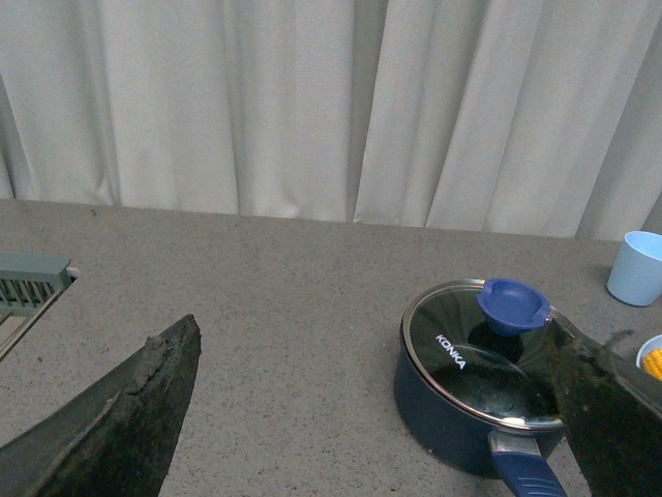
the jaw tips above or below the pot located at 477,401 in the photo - above
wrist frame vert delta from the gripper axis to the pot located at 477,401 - down by 18.8 cm
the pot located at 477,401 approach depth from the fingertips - 13.9 cm
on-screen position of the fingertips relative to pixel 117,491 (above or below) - above
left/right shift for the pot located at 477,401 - right by 10.3 cm
